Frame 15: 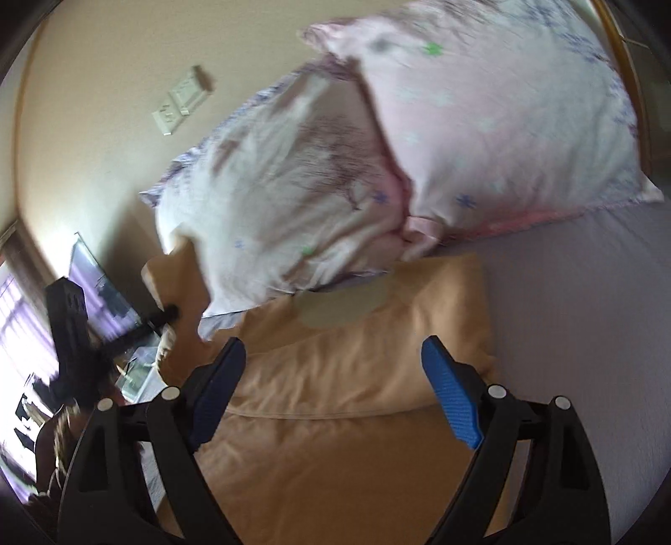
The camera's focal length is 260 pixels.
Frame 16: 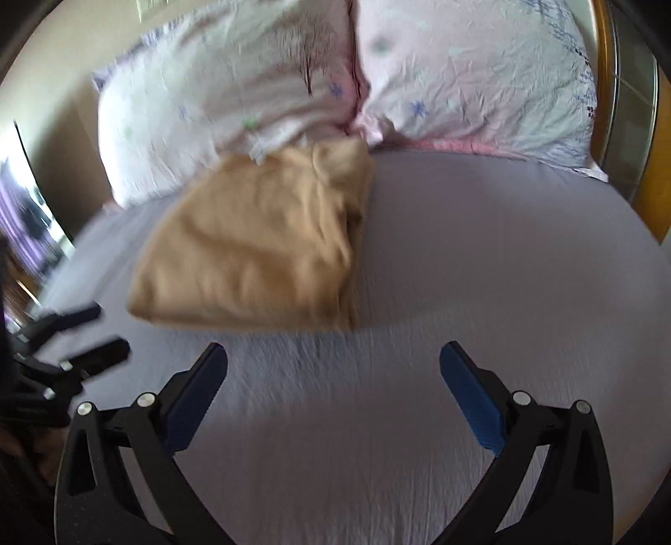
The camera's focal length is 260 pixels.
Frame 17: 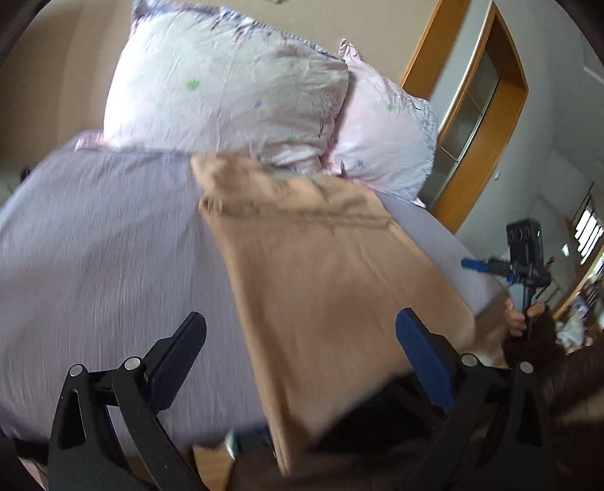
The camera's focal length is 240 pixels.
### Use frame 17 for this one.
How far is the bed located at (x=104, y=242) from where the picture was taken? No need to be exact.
Roughly 177 mm from the viewpoint.

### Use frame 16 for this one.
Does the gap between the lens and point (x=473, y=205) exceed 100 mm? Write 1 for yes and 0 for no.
1

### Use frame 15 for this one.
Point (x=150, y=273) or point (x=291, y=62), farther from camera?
point (x=291, y=62)

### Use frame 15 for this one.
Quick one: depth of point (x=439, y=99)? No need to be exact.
The camera is 270 mm from point (x=439, y=99).

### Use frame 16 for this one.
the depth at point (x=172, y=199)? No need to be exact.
346 mm, roughly.

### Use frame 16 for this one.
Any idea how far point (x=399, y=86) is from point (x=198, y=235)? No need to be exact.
Best guess: 321 mm.

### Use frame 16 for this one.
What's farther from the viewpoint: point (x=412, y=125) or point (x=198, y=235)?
Probably point (x=412, y=125).

